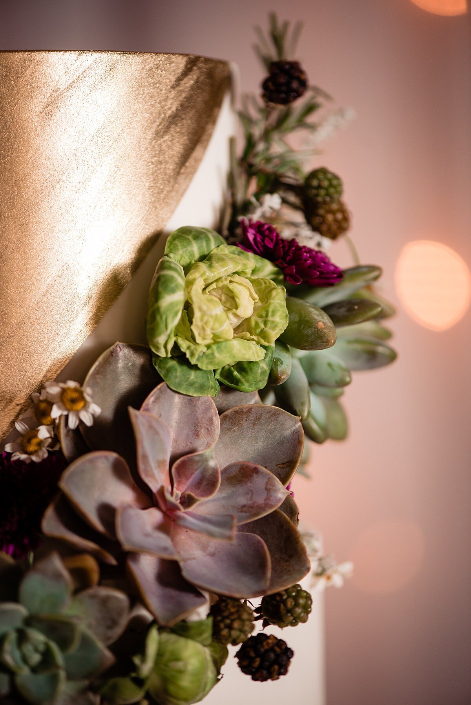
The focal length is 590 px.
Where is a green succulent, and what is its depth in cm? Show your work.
Location: (328, 350)
Endpoints: (304, 432), (364, 266)
Size in pixels = √((364 - 304)² + (432 - 266)²) = 177 px
Physical size ≈ 7.1 cm
Distance from the camera = focal length · physical size / size in pixels = 590 · 7.1 / 177 = 23.7 cm
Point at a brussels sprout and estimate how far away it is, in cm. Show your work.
Location: (213, 312)
Endpoints: (212, 394), (213, 232)
Size in pixels = √((213 - 212)² + (394 - 232)²) = 162 px
Physical size ≈ 5.4 cm
Distance from the camera = focal length · physical size / size in pixels = 590 · 5.4 / 162 = 19.7 cm
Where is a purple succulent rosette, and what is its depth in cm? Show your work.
Location: (191, 502)
Endpoints: (43, 522), (287, 492)
Size in pixels = √((287 - 43)² + (522 - 492)²) = 246 px
Physical size ≈ 7.6 cm
Distance from the camera = focal length · physical size / size in pixels = 590 · 7.6 / 246 = 18.2 cm
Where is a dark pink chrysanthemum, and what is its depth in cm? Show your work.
Location: (289, 256)
Endpoints: (242, 229), (337, 281)
Size in pixels = √((337 - 242)² + (281 - 229)²) = 108 px
Physical size ≈ 4.1 cm
Distance from the camera = focal length · physical size / size in pixels = 590 · 4.1 / 108 = 22.4 cm
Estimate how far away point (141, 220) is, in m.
0.203
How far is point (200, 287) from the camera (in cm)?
19.2
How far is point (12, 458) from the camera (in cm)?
18.8
